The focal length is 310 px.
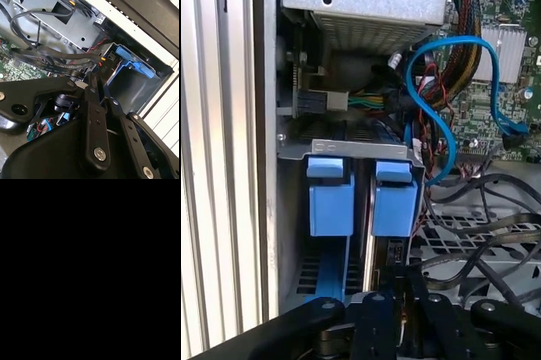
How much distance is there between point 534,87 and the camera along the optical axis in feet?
0.887

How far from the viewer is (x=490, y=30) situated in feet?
0.813

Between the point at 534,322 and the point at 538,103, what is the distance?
0.812 ft

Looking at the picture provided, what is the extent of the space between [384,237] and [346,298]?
7.2 cm

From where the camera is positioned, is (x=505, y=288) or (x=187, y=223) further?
(x=187, y=223)

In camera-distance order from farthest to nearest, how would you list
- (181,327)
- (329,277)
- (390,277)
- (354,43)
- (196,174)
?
(181,327) > (196,174) > (329,277) > (354,43) > (390,277)

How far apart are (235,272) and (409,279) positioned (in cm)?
25.9

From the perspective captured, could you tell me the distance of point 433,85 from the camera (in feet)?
0.709

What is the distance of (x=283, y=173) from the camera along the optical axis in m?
0.146

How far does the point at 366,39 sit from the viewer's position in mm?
172

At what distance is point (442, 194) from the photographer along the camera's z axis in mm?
307

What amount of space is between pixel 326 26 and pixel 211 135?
0.627 feet

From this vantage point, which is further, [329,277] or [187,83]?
[187,83]

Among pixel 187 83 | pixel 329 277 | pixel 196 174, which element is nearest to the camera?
pixel 329 277

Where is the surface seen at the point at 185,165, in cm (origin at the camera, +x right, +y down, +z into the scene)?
(-16.4, -1.4, 29.5)

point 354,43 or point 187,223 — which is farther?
point 187,223

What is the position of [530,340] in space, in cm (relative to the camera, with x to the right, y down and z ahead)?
(4.6, 4.3, 8.0)

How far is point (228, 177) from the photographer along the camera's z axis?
0.300 metres

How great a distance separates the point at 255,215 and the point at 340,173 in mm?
200

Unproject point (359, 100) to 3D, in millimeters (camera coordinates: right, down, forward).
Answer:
(-1, -51, 199)

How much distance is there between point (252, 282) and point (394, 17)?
1.004ft

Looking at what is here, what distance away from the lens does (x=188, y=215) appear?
310 mm

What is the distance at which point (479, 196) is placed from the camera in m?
0.308
